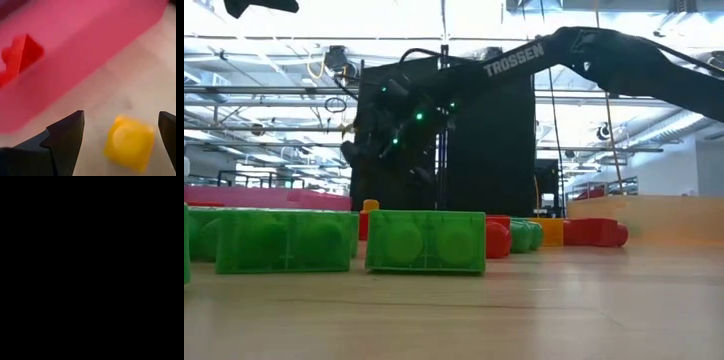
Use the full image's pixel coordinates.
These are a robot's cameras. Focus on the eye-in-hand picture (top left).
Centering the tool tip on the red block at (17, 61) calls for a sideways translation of 10.6 centimeters left.
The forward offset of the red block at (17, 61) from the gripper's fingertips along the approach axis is 6.8 centimeters.
